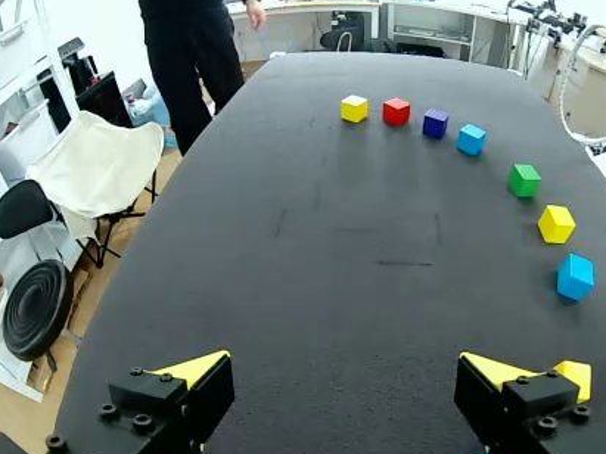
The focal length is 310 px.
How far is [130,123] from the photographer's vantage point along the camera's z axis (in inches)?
61.92

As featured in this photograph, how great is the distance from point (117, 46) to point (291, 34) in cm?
175.7

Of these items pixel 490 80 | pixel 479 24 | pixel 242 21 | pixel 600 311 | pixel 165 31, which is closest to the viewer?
pixel 600 311

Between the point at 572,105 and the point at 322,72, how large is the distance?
5.959ft

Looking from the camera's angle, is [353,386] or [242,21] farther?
[242,21]

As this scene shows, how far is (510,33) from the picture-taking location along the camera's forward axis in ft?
6.066

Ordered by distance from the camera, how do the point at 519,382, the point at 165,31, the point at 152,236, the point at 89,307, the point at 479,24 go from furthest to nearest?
1. the point at 479,24
2. the point at 89,307
3. the point at 165,31
4. the point at 152,236
5. the point at 519,382

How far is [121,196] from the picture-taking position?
108.1cm

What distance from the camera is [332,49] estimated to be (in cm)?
179.1

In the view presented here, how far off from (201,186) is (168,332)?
0.203 m

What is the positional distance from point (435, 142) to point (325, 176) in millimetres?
176

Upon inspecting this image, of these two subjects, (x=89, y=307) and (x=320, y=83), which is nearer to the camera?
(x=320, y=83)

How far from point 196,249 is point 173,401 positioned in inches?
10.42

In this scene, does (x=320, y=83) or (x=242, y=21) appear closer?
(x=320, y=83)

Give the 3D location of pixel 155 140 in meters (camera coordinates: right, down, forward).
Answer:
(-0.646, -0.374, 1.205)

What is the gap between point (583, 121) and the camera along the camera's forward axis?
1.304 m

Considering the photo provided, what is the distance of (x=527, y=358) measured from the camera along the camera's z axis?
0.190 meters

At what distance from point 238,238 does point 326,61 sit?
57.6cm

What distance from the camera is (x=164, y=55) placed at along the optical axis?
93.4cm

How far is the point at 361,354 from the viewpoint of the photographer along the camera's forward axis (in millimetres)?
222

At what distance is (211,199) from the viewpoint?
37.0 centimetres

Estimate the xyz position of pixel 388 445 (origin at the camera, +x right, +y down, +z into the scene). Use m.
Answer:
(0.055, 0.152, 0.170)

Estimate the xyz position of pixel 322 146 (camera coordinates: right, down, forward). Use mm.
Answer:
(25, -111, 421)
